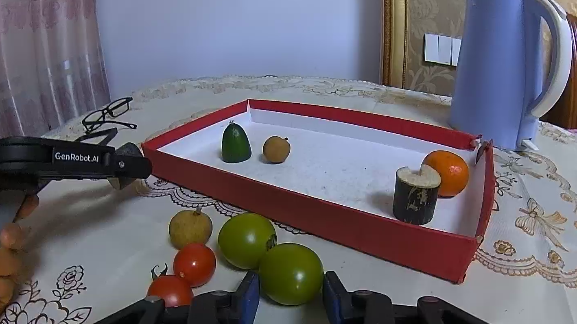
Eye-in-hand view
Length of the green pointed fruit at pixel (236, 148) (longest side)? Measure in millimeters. 40 millimeters
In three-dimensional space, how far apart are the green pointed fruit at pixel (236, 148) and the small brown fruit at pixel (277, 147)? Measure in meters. 0.043 meters
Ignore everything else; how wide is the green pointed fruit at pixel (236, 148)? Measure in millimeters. 28 millimeters
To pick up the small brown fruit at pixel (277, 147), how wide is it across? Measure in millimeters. 27 millimeters
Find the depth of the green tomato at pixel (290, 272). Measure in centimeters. 14.4 centimeters
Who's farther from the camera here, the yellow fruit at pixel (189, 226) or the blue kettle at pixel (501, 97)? The blue kettle
